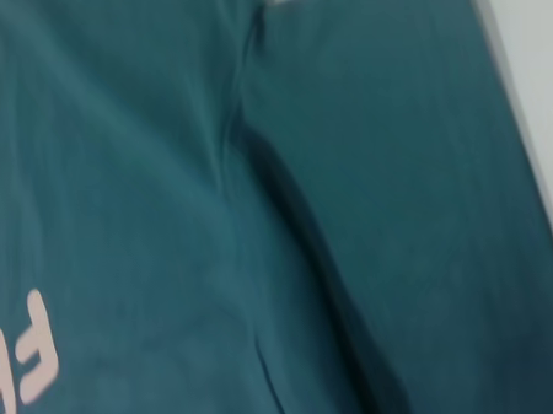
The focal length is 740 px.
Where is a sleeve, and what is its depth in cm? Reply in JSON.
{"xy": [379, 121], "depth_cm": 24.7}
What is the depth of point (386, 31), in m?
0.252
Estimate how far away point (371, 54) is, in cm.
25.5
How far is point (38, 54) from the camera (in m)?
0.401
